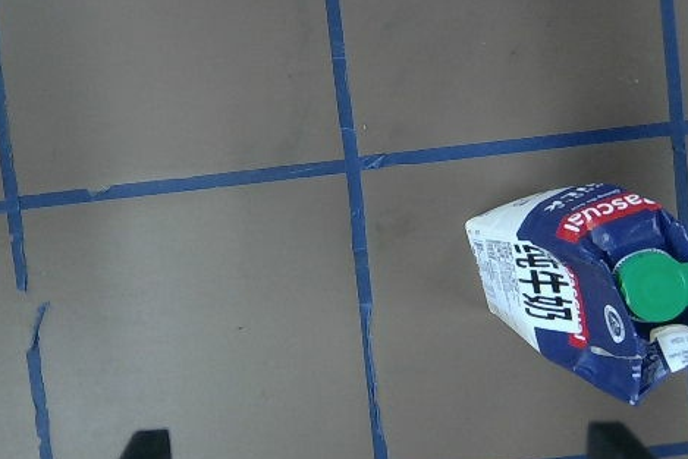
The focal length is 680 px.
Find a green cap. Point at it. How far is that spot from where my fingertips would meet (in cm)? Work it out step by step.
Where the fingertips would meet: at (374, 442), depth: about 16.0 cm
Green cap: at (662, 286), depth: about 30.2 cm
Ahead = object depth - fingertip depth = 30.2 - 16.0 = 14.2 cm
Right of the fingertips: about 13.8 cm
Down from the fingertips: about -1.8 cm
Straight-line distance = sqrt(ahead^2 + right^2 + down^2) = sqrt(14.2^2 + 13.8^2 + (-1.8)^2) = 19.9 cm
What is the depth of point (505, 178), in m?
0.485
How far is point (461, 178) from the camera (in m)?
0.484
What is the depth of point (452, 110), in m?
0.481
